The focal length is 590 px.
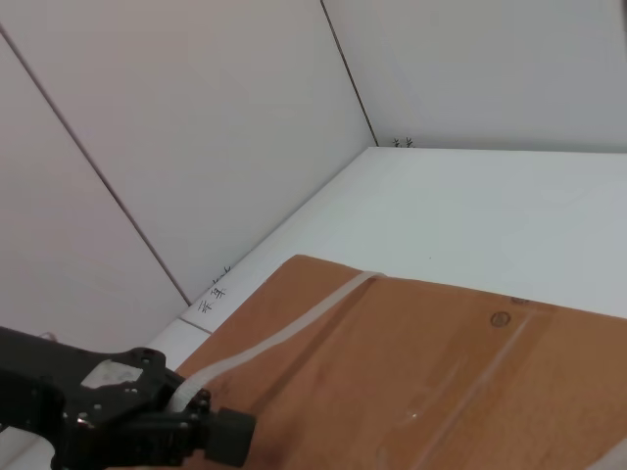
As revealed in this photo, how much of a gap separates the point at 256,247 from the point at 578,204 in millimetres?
447

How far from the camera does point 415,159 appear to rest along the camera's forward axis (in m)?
0.876

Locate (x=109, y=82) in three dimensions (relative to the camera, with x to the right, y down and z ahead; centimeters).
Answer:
(-25.7, -18.7, 72.8)

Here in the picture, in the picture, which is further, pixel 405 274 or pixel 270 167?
pixel 270 167

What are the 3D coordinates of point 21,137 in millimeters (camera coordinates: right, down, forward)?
(-344, -114, 689)

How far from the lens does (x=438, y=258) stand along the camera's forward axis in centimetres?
65.0

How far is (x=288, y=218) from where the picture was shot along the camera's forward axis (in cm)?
90.3

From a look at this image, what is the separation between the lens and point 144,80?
0.751 meters

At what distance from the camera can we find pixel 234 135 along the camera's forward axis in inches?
32.87

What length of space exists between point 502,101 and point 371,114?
242mm

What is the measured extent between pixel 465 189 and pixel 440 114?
5.88 inches

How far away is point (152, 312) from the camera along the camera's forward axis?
0.816 metres

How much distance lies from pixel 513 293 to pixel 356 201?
33.2 cm

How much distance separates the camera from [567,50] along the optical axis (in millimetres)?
652

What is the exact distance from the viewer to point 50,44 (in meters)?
0.687
